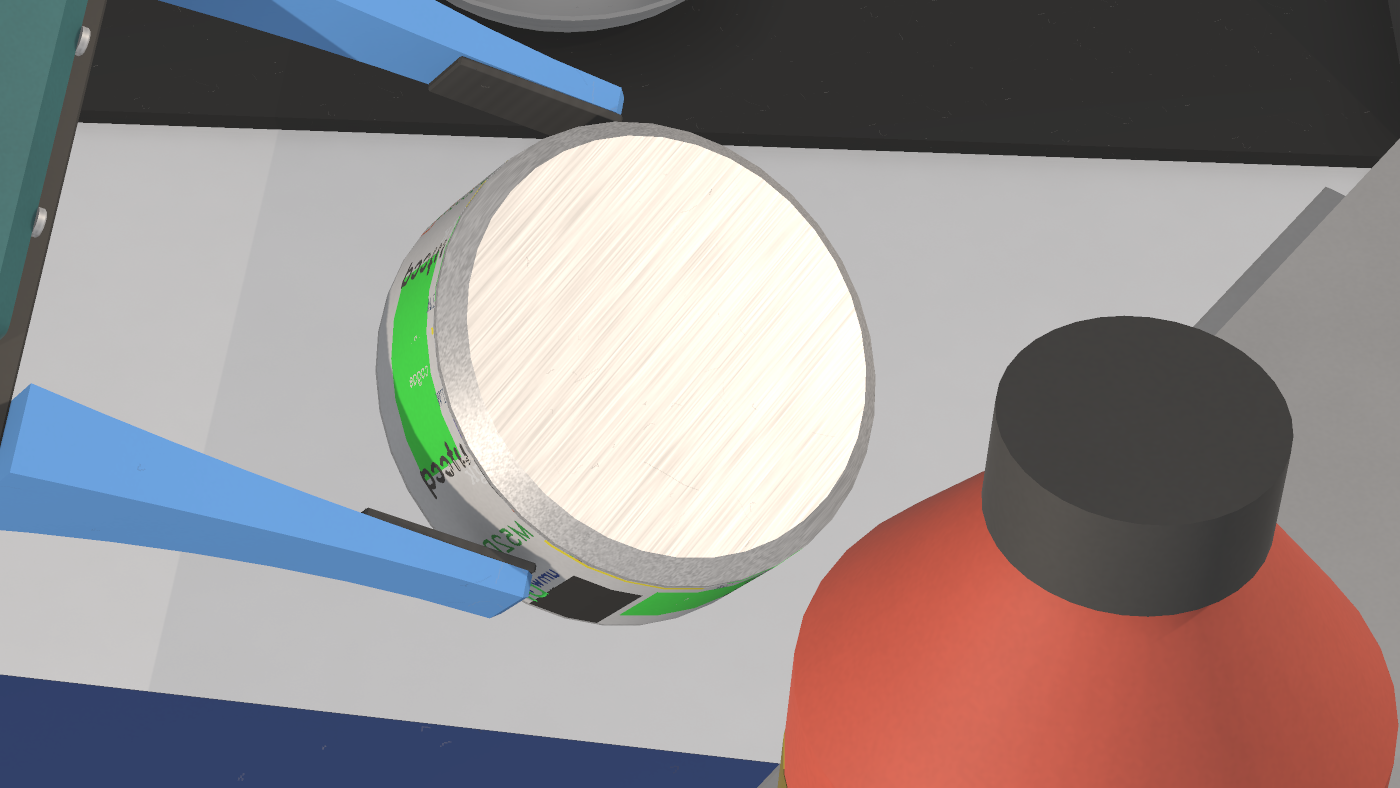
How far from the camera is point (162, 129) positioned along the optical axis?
2.211m

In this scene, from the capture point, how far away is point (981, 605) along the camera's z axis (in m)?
0.519

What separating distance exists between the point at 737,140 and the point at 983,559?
67.36 inches

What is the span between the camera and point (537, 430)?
87.2 centimetres

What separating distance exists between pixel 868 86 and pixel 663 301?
53.89 inches

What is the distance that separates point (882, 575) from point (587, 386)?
348 mm

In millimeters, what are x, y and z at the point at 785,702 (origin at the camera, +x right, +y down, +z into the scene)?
(33, 120, 1994)

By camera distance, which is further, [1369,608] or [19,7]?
[19,7]

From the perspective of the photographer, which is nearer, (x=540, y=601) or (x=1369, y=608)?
(x=1369, y=608)

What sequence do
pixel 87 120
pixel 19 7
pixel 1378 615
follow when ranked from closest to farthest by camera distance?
pixel 1378 615, pixel 19 7, pixel 87 120

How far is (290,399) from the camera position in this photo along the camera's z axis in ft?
6.877

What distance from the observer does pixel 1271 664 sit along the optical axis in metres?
0.520

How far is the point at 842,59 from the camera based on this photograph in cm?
226.4

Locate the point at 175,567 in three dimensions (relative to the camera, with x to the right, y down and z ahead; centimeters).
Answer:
(-20.8, 6.9, 202.4)

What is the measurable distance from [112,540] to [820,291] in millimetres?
135

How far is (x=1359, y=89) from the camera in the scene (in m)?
2.273

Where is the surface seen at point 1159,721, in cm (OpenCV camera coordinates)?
(4.6, 3.3, 51.4)

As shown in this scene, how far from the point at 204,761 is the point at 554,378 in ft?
0.742

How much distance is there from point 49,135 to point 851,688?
349mm

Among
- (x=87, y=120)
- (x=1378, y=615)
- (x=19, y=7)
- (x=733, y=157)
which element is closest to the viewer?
(x=1378, y=615)

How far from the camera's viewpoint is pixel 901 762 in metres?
0.522

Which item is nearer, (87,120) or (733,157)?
(733,157)

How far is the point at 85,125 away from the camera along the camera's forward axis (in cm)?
220.9
